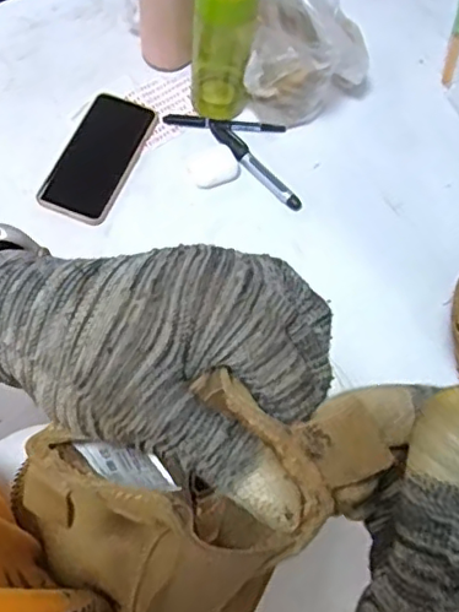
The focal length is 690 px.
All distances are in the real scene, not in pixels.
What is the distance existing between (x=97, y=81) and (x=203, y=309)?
0.679m

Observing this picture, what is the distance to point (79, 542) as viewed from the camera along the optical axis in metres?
0.319

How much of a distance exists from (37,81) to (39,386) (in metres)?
0.692

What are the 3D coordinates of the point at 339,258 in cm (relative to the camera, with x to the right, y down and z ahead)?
(12.1, -5.3, 75.7)

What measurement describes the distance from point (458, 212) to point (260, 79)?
277mm

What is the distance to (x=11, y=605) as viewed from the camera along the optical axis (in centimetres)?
25.1

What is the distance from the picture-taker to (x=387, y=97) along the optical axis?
0.854m

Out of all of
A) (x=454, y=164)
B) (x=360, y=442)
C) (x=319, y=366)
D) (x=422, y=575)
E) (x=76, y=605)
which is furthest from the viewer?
(x=454, y=164)

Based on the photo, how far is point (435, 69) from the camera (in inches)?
34.43

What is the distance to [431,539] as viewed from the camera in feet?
0.636

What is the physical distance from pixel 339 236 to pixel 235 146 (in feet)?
0.512

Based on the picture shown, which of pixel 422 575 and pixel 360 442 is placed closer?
pixel 422 575

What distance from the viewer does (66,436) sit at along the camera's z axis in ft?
0.787

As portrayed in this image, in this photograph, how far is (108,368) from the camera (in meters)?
0.218

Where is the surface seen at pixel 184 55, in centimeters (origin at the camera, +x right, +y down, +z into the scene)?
(-5.4, -30.4, 81.9)

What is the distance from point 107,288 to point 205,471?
2.69 inches

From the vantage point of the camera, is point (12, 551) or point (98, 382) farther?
point (12, 551)

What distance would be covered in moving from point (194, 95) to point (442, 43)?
0.340 metres

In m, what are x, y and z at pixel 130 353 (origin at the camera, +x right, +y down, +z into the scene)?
(-0.032, 0.015, 0.218)

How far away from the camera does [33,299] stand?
0.774 ft

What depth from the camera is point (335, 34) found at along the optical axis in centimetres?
77.3

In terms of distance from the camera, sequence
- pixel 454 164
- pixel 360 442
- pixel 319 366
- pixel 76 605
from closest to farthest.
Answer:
pixel 360 442, pixel 319 366, pixel 76 605, pixel 454 164

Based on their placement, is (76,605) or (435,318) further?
(435,318)
